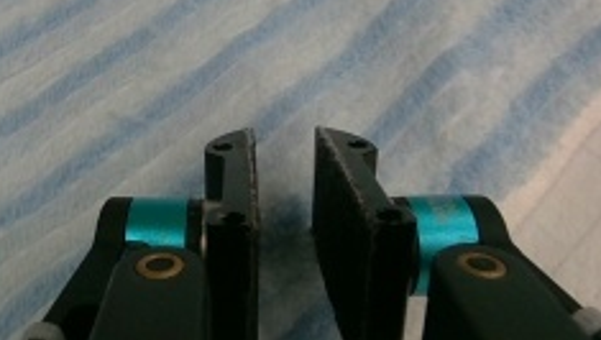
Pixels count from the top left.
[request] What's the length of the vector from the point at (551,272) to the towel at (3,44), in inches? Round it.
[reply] About 5 in, straight-line.
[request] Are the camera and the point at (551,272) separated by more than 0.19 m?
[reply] no
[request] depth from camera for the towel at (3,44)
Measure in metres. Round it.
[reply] About 0.12 m from the camera.
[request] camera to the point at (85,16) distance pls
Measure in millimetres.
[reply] I'd estimate 130 mm.
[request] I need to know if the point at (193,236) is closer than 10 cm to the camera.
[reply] yes
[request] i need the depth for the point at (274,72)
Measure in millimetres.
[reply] 128 mm.
